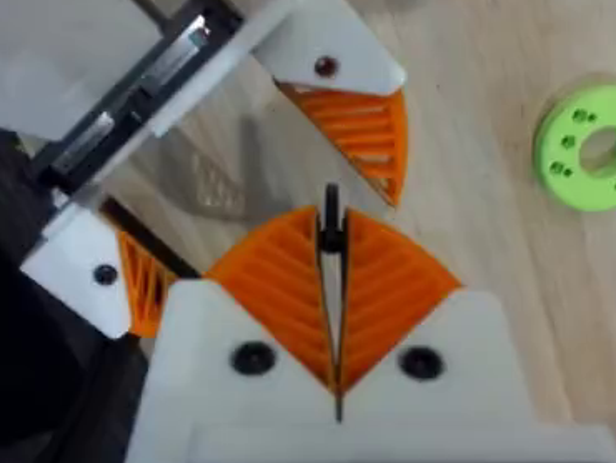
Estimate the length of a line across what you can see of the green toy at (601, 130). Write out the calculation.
Actual size ≈ 8.8 cm
Edge pixels: (601, 85), (601, 209)
Size in pixels = 209 - 85 = 124 px
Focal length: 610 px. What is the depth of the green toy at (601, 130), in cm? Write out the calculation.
Depth = focal length · actual size / size in pixels = 610 · 8.8 / 124 = 43.3 cm
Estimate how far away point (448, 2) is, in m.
0.40
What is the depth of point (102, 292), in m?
0.26
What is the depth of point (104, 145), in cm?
22.8
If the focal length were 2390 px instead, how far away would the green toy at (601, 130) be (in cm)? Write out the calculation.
Depth = focal length · actual size / size in pixels = 2390 · 8.8 / 124 = 169.6 cm
